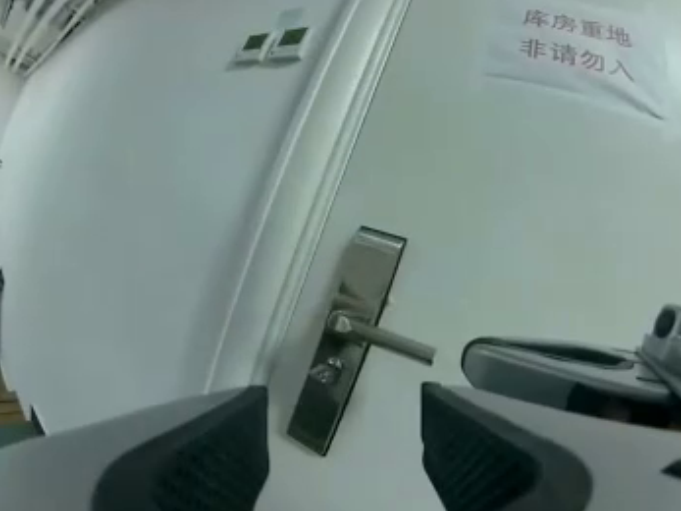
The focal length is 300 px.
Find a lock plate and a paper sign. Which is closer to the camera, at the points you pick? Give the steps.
Lock plate: at (369, 260), depth: about 39.6 cm
Paper sign: at (572, 28), depth: about 34.1 cm
Depths: 34.1 < 39.6
Answer: paper sign
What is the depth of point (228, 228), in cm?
51.4
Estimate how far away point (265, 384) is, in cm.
42.4
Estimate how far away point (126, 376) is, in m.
0.568
